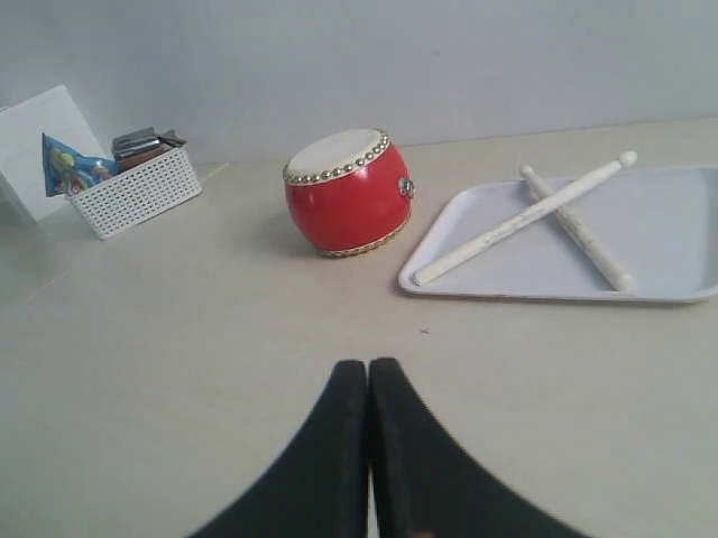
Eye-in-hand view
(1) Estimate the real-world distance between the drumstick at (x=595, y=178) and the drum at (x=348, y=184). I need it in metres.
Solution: approximately 0.235 m
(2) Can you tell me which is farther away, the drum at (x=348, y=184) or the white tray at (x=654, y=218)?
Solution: the drum
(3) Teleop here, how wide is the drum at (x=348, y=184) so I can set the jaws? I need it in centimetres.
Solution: approximately 13.8 cm
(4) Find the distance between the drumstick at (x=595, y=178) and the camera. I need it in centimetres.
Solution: approximately 51.4 cm
